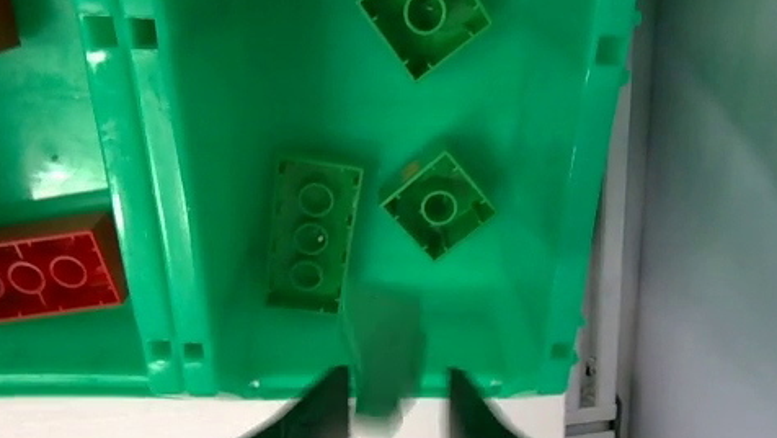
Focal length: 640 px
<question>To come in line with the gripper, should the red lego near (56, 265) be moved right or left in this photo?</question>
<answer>Right.</answer>
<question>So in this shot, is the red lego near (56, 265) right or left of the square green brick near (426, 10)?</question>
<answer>Left.</answer>
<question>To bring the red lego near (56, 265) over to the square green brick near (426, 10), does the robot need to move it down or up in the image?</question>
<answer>Up.</answer>
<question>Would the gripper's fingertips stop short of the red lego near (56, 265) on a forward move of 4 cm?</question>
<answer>Yes.</answer>
